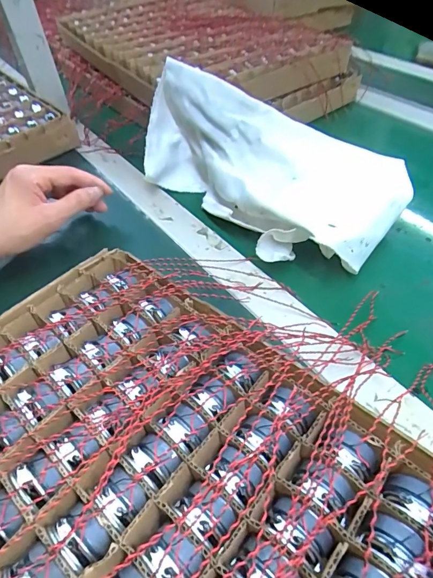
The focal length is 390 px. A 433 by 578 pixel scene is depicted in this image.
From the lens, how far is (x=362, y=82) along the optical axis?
1.906 feet

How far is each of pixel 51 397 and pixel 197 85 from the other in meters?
0.329

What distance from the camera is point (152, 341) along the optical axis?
276mm

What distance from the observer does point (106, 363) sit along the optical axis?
0.268m

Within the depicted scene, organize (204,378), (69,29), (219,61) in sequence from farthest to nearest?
1. (69,29)
2. (219,61)
3. (204,378)

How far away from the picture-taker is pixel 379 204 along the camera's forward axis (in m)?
0.364

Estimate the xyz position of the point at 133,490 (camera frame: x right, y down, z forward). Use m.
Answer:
(-0.047, 0.113, 0.216)

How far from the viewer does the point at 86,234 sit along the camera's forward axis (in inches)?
17.26

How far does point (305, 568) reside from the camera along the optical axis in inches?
7.25

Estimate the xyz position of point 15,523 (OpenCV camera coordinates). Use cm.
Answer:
(-10.8, 12.7, 20.8)

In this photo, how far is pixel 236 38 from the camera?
0.549 metres

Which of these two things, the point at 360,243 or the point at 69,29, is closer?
the point at 360,243

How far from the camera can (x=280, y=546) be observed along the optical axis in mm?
191

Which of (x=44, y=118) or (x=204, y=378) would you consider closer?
(x=204, y=378)

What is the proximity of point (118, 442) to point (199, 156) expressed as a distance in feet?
1.053

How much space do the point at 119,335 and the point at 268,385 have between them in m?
0.114

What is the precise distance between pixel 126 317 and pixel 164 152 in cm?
24.1

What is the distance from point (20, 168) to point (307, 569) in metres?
0.380

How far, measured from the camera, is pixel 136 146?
52.9 centimetres

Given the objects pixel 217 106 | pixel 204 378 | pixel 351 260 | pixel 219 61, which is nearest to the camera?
pixel 204 378

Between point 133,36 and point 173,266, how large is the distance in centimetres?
49.4

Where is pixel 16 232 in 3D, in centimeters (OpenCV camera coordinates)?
(-18.9, -5.3, 36.4)
